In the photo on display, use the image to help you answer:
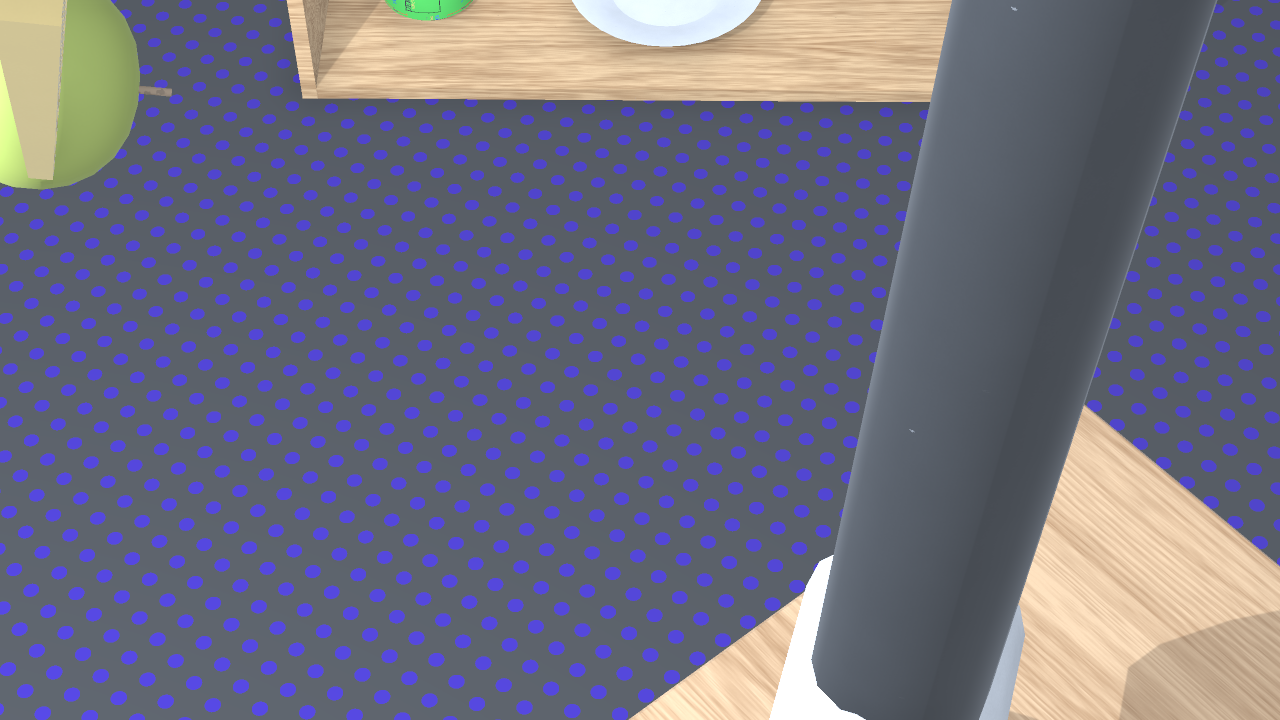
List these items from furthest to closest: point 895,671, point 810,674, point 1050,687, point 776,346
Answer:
point 776,346 → point 1050,687 → point 810,674 → point 895,671

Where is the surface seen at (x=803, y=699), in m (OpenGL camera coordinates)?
(0.059, -0.122, -0.886)

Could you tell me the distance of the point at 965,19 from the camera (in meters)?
0.624

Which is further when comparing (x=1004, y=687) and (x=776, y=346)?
(x=776, y=346)

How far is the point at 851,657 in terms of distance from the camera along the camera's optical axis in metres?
0.846

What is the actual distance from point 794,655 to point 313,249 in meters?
1.180

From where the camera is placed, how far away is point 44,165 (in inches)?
28.90

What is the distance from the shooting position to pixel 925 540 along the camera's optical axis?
0.773 meters

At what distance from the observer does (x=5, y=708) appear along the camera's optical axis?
175.5cm

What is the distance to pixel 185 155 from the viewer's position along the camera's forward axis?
82.51 inches

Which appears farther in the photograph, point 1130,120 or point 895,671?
point 895,671

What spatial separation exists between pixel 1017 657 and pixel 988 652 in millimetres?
92

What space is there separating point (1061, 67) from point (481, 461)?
130.9 centimetres

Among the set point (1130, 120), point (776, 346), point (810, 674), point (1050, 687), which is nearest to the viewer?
point (1130, 120)

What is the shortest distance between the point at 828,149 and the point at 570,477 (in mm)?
403

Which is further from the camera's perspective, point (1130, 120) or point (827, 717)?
point (827, 717)

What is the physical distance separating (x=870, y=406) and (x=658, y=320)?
121.0 centimetres

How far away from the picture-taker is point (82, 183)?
6.813ft

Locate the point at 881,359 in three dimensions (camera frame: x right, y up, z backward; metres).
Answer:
(0.073, 0.000, -0.748)

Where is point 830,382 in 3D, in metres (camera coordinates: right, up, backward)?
(0.149, -0.018, -1.934)

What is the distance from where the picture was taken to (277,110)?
212.8 centimetres

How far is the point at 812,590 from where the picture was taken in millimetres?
928

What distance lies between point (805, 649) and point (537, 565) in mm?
933
